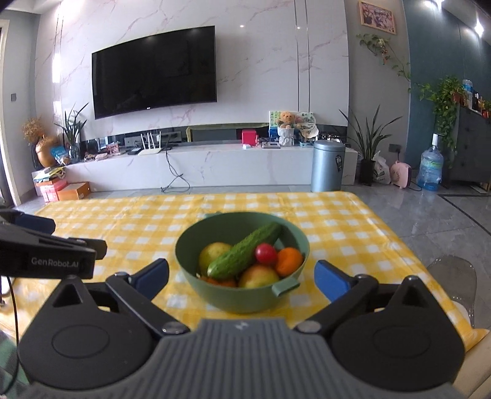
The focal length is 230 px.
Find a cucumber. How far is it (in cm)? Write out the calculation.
Location: (244, 254)
Edges: (238, 242), (253, 263)
Size in the image = sqrt((253 - 238)^2 + (263 - 242)^2) = 26 px
Physical size: about 3.7 cm
Distance from the camera = focal length * physical size / size in the image = 230 * 3.7 / 26 = 32.7 cm
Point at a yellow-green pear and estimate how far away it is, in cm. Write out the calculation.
Location: (210, 252)
Edges: (199, 267), (223, 242)
Size in the image = sqrt((223 - 199)^2 + (267 - 242)^2) = 35 px
Physical size: about 5.5 cm
Distance from the camera = focal length * physical size / size in the image = 230 * 5.5 / 35 = 36.1 cm
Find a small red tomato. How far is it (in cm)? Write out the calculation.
Location: (265, 254)
Edges: (254, 250), (277, 258)
Size in the image = sqrt((277 - 254)^2 + (258 - 250)^2) = 24 px
Physical size: about 3.4 cm
Distance from the camera = focal length * physical size / size in the image = 230 * 3.4 / 24 = 32.6 cm
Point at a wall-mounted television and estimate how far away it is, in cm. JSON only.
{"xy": [153, 70], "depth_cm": 162.0}
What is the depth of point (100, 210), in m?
0.63
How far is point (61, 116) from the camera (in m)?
1.80
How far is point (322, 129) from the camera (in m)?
1.97
